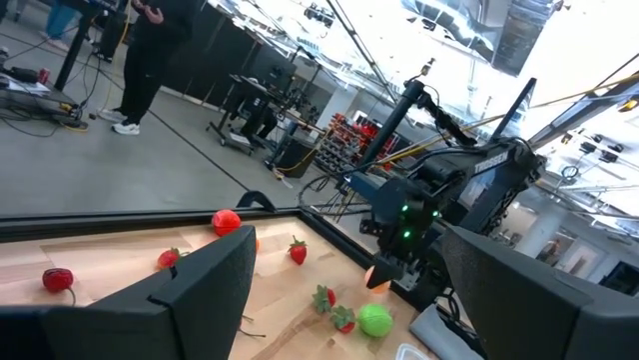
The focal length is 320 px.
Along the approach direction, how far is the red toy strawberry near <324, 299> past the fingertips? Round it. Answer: Around 31 cm.
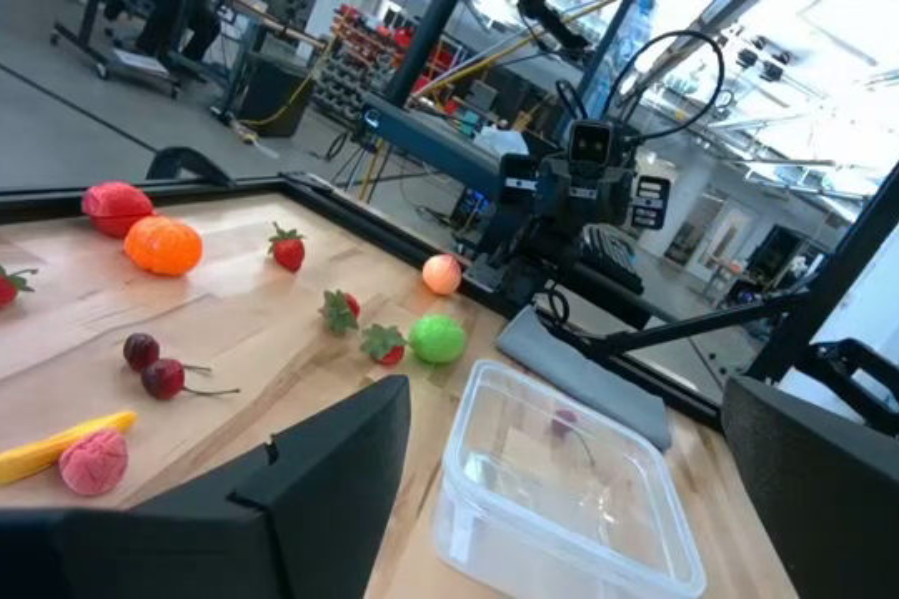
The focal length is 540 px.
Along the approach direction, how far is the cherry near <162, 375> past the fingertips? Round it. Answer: Around 15 cm.
